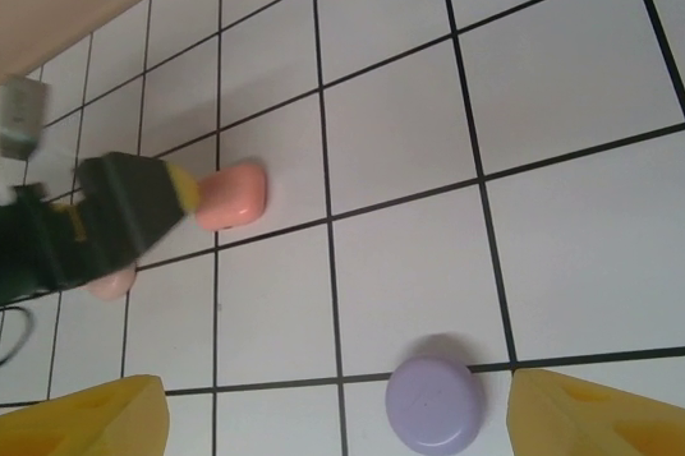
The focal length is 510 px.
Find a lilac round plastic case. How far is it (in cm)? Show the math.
Position in the image: (433, 406)
Opposite edges: (385, 404), (486, 404)
Apparent size = 486 − 385 = 101 px
Actual size ≈ 5.0 cm
Depth = focal length × actual size ÷ apparent size = 510 × 5.0 ÷ 101 = 25.2 cm
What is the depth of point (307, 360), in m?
0.31
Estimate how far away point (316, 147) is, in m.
0.35
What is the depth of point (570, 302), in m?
0.24
